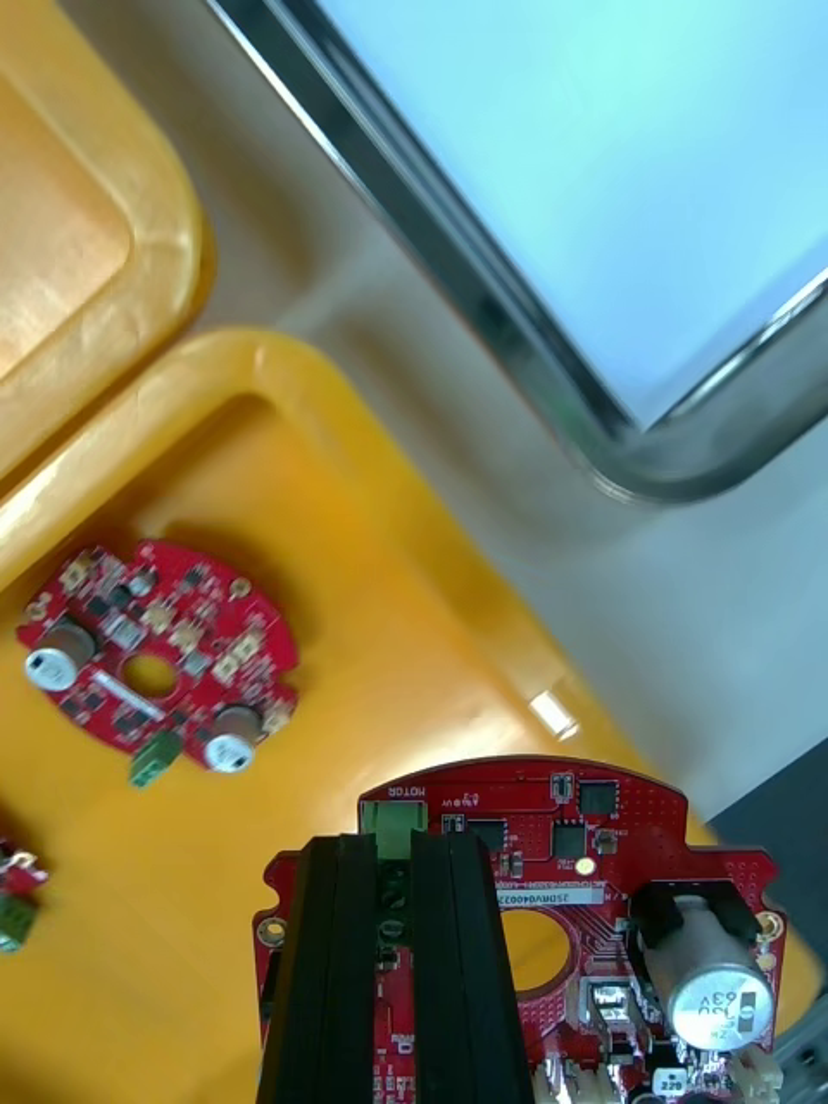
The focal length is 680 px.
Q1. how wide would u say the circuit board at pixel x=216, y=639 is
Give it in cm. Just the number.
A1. 8.6

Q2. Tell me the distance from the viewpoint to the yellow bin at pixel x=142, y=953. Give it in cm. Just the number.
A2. 28.4

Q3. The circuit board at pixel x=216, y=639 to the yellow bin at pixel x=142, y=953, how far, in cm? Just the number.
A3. 16.2

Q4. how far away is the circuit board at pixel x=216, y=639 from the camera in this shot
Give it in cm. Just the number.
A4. 22.4

